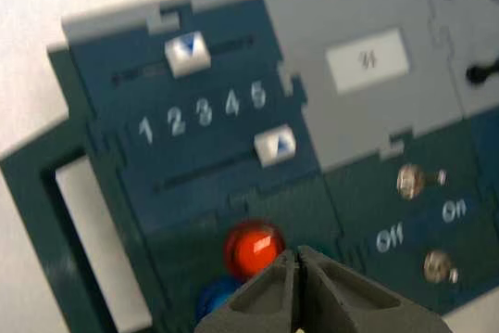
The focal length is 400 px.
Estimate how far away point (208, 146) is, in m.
0.21
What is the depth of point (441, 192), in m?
0.25
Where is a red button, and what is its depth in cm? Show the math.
Position in the image: (253, 244)
Opposite edges: (228, 269), (272, 226)
Size in the image = √((272 - 228)² + (269 - 226)²) = 62 px
Actual size ≈ 3.2 cm
Distance from the camera = focal length × actual size / size in the image = 400 × 3.2 / 62 = 20.6 cm
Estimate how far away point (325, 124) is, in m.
0.23
